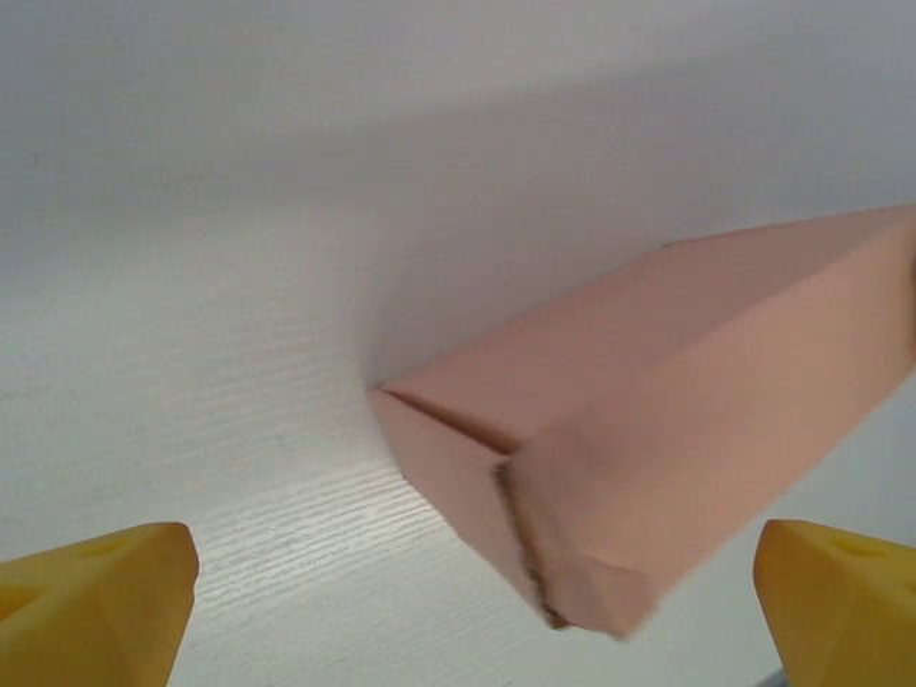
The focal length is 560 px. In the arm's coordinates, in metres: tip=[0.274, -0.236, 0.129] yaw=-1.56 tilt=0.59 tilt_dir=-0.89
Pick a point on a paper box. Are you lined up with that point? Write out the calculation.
Paper box: pixel (598, 440)
Spot straight below the gripper: (315, 418)
Offset right in the image ≈ 0.029 m
Offset up in the image ≈ 0.015 m, ignoring height (the point only appears below the landing spot because of the viewpoint)
Image right, in the arm's axes = (cos(yaw), sin(yaw)) = (cos(-1.56), sin(-1.56)) = (0.011, -1.000)
Image up, in the arm's axes = (-sin(yaw), cos(yaw)) = (1.000, 0.011)
Move = offset right * image right + offset up * image up = 0.029 * (0.011, -1.000) + 0.015 * (1.000, 0.011) = (0.015, -0.029) m
Goal = tip + move = (0.274, -0.236) + (0.015, -0.029) = (0.289, -0.265) m
Distance to move = sqrt(0.015^2 + (-0.029)^2) = 0.033 m
Lined up (within 0.02 m)? 0.033 >= 0.02, so no
